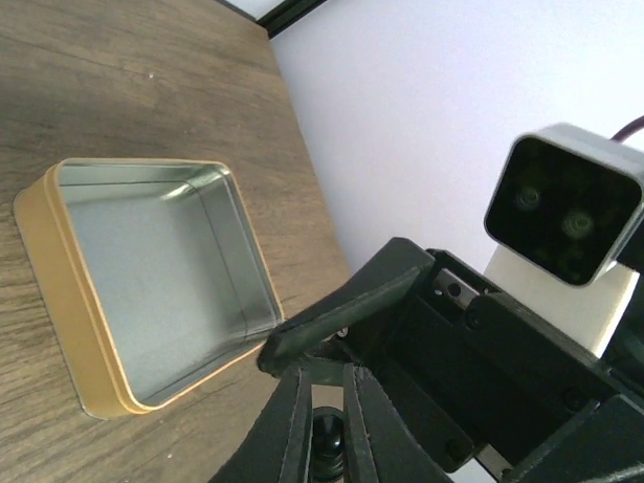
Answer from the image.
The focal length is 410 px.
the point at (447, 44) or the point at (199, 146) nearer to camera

The point at (199, 146)

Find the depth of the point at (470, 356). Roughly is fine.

16 centimetres

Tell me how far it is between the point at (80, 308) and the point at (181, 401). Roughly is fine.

13 centimetres

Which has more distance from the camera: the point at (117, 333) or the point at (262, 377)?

The point at (262, 377)

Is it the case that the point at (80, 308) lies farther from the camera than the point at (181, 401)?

No

